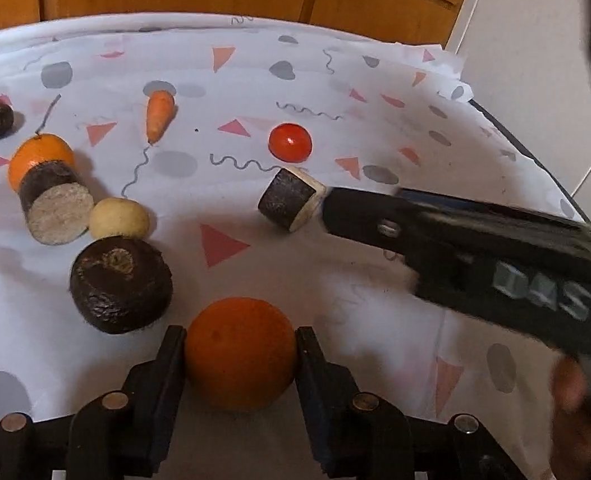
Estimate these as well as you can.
What is the depth value of the patterned tablecloth seen at (353,301)? Report lengths in centimetres.

It's roughly 17.3 centimetres from the lens.

At what distance from the camera does the dark round fruit seen at (121,284) appear? Report lengths in centimetres.

Around 11.7 centimetres.

Along the viewing direction, how far away is the spot at pixel (237,139)? Report lengths in centimetres.

It's 25.1 centimetres away.

How far is it from the dark round fruit seen at (121,284) over to the patterned tablecloth seen at (353,301)? Report lengths in centimetres.

About 11.1 centimetres.

